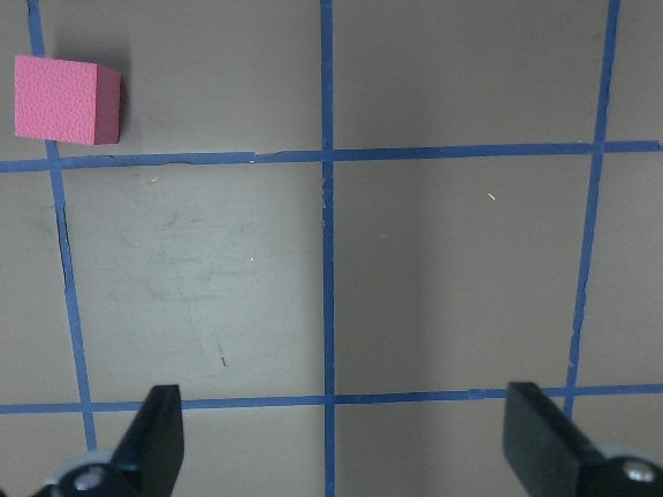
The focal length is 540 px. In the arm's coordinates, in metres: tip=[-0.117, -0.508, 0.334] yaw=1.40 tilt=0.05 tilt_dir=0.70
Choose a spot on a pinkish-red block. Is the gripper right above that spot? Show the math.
Pinkish-red block: pixel (68, 100)
Spot straight below the gripper: (312, 216)
Offset right in the picture ~ -0.184 m
Offset up in the picture ~ 0.101 m
Picture right, in the arm's axes = (cos(yaw), sin(yaw)) = (cos(1.40), sin(1.40)) = (0.170, 0.985)
Picture up, in the arm's axes = (-sin(yaw), cos(yaw)) = (-0.985, 0.170)
Move = offset right * picture right + offset up * picture up = -0.184 * (0.170, 0.985) + 0.101 * (-0.985, 0.170) = (-0.131, -0.164) m
Goal = tip + move = (-0.117, -0.508) + (-0.131, -0.164) = (-0.248, -0.672) m
Distance to move = sqrt((-0.131)**2 + (-0.164)**2) = 0.210 m
Lined up (within 0.02 m)? 0.210 >= 0.02, so no
